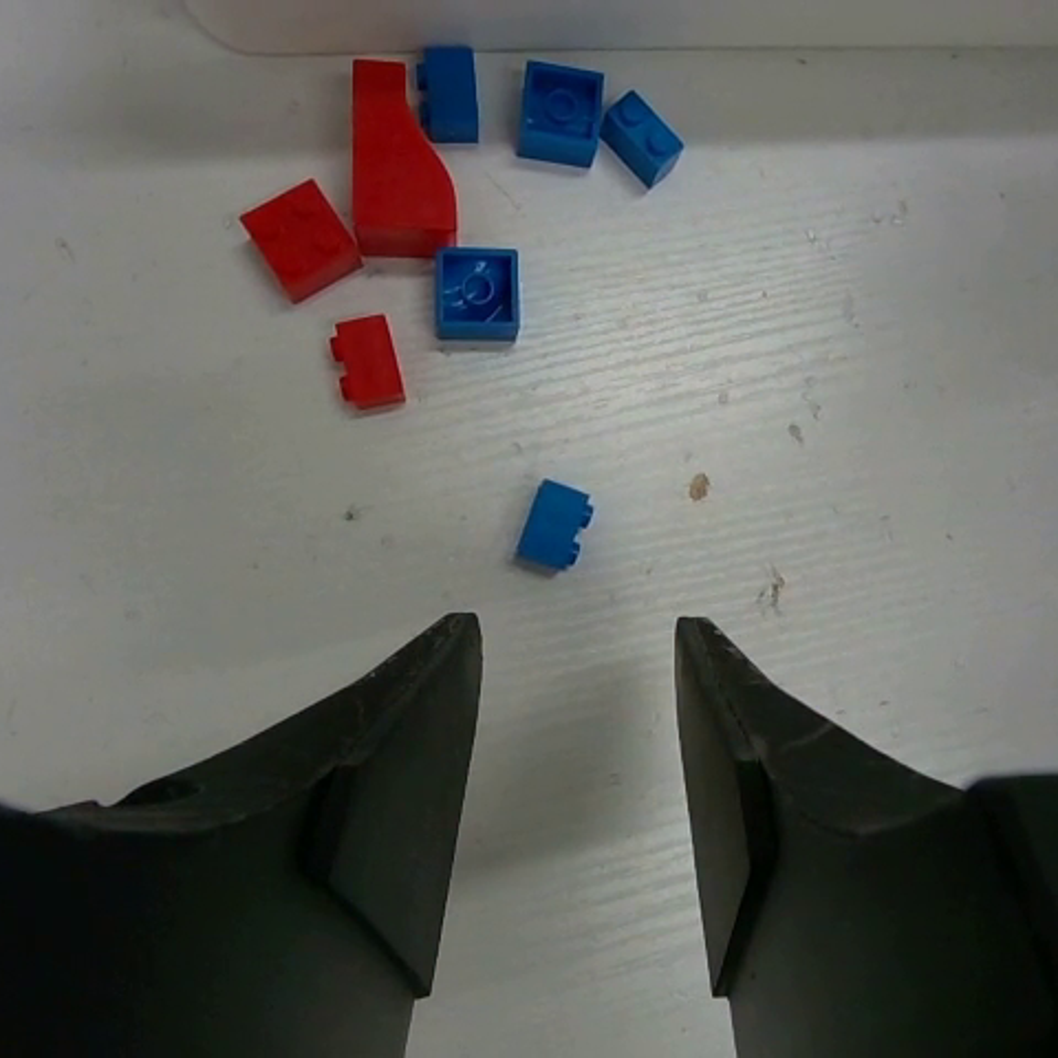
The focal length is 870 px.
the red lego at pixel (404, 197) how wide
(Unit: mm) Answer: 16
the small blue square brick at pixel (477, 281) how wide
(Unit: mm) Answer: 16
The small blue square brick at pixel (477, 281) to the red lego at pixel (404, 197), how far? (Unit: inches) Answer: 0.8
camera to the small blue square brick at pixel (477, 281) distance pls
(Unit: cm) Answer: 16.9
